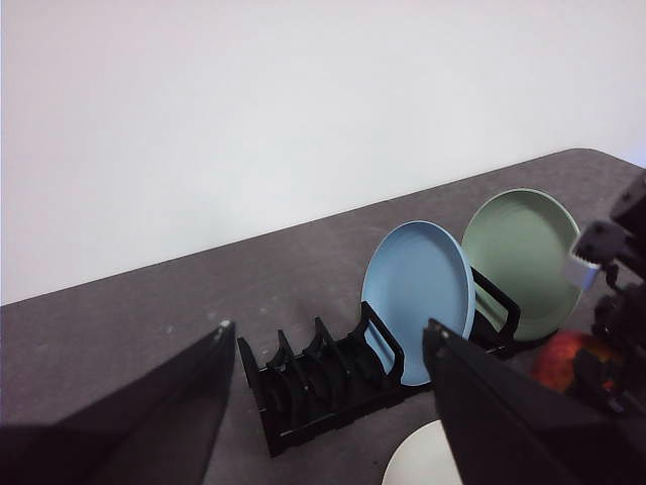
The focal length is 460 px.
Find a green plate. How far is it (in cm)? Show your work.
Location: (519, 237)
Opposite edges: (495, 196), (566, 317)
Span in pixels = √((566 - 495)² + (317 - 196)²) = 140 px
True span ≈ 18.2 cm
Distance = focal length × true span / span in pixels = 460 × 18.2 / 140 = 59.8 cm
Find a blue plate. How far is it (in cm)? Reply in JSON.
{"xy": [418, 280], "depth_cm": 58.8}
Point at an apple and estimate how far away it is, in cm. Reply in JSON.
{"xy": [552, 369], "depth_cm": 40.4}
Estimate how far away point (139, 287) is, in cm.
80.3
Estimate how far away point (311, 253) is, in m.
0.850
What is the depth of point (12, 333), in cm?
72.7
